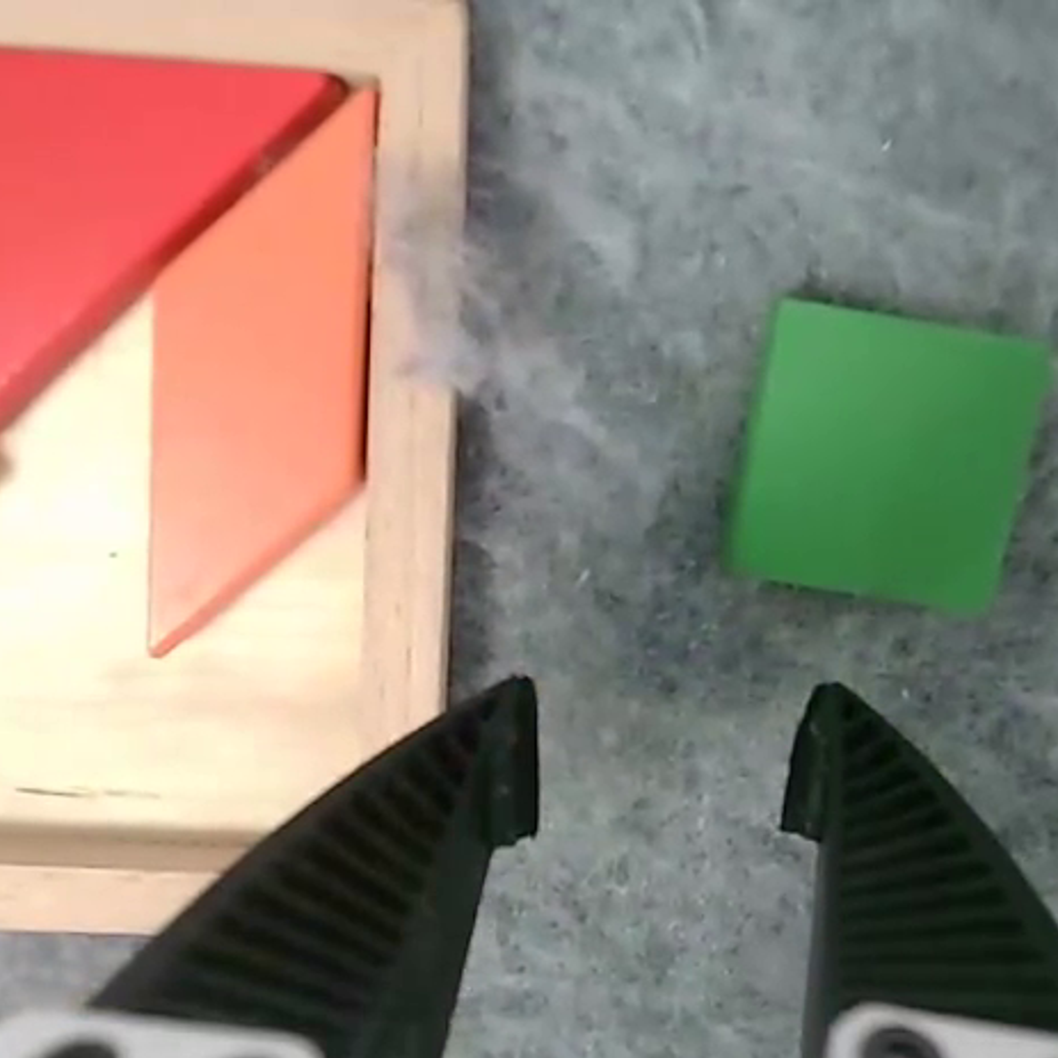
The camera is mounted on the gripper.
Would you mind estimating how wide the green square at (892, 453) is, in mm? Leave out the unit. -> 38
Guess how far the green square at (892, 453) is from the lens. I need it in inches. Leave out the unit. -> 5.5
